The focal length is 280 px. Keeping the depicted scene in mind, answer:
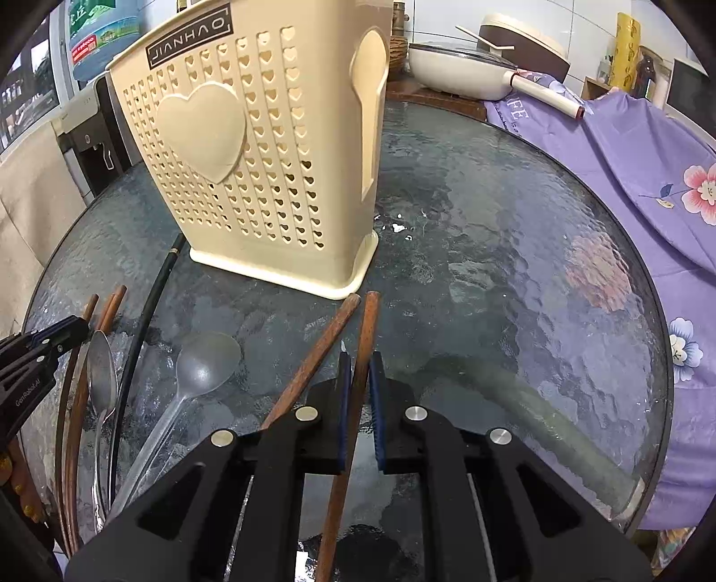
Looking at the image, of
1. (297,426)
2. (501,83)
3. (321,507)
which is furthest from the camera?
(501,83)

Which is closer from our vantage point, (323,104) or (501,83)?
(323,104)

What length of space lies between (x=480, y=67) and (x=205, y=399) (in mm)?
697

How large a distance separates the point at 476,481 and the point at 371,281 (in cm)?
12.5

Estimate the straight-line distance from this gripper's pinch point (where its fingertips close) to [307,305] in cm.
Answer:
4.8

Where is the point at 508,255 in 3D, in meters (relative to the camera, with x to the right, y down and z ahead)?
(0.111, -0.025, 0.181)

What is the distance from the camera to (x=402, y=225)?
199 millimetres

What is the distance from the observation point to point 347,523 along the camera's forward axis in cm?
8.5

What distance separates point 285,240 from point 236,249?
4.2 cm

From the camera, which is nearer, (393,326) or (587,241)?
(393,326)

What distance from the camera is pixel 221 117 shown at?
8.1 centimetres

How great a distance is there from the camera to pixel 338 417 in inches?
3.01

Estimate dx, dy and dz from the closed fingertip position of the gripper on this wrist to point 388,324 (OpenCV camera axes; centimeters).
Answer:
(1.5, -1.7, 1.8)

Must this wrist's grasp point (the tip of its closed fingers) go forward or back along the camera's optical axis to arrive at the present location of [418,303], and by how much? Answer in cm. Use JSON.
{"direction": "forward", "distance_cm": 2.7}

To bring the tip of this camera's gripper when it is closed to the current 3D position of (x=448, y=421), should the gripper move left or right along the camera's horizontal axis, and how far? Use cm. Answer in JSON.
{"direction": "right", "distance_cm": 2.5}

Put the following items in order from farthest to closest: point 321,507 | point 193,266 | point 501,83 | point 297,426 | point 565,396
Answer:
1. point 501,83
2. point 193,266
3. point 565,396
4. point 321,507
5. point 297,426

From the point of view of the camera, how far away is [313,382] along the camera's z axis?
0.418 ft

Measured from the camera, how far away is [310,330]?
0.477 feet

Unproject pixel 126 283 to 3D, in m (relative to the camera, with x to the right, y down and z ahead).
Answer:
(-0.193, -0.005, 0.169)

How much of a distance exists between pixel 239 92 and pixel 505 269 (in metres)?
0.18

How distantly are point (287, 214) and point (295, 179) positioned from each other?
0.071 ft

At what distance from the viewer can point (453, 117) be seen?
0.40 meters

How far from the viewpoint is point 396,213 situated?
208 mm

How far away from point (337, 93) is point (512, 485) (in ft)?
0.38

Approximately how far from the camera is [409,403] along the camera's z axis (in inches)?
3.34

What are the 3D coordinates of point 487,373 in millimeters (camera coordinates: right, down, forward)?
(67, 44, 128)
